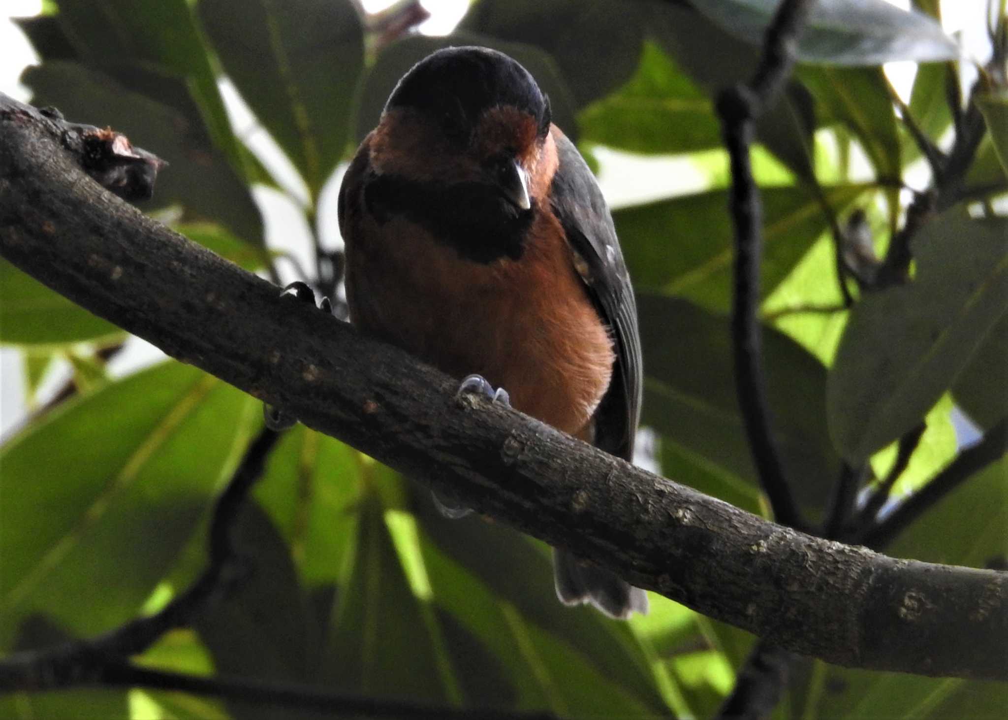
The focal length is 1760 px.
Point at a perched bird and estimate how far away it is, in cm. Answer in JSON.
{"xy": [496, 261], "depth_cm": 33.3}
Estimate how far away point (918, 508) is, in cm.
35.0
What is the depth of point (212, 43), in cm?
38.6
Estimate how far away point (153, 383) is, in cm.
40.6
